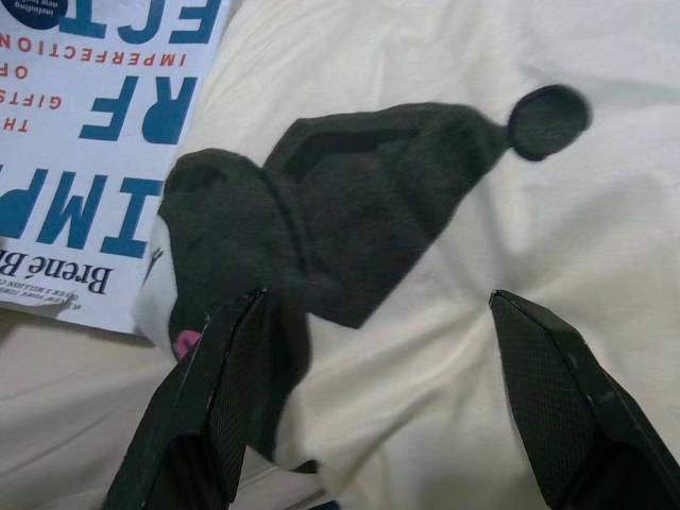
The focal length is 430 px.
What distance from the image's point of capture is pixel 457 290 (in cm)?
11.4

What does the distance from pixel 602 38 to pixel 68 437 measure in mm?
254

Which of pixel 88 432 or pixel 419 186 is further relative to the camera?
pixel 88 432

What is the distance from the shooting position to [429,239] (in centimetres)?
11.4

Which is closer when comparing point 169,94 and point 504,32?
point 504,32

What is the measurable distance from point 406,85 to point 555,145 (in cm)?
4.5

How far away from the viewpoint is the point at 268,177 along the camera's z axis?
13.0 cm

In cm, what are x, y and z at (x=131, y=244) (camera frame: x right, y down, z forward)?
(-10.0, -0.4, 20.9)

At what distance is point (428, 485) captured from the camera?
0.351 feet

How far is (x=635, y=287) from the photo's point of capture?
9.5cm

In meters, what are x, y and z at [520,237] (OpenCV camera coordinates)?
(0.044, -0.004, 0.107)

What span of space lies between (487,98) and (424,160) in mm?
25

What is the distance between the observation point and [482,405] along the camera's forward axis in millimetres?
108

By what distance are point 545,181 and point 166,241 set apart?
12.1 centimetres

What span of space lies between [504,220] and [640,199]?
0.029m

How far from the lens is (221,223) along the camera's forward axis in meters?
0.135

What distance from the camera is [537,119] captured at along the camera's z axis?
110 millimetres

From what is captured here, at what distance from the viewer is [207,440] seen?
6.8 cm

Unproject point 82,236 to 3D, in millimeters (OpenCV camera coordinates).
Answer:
(-128, -8, 216)

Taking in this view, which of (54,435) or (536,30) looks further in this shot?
(54,435)

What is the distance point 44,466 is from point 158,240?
135mm
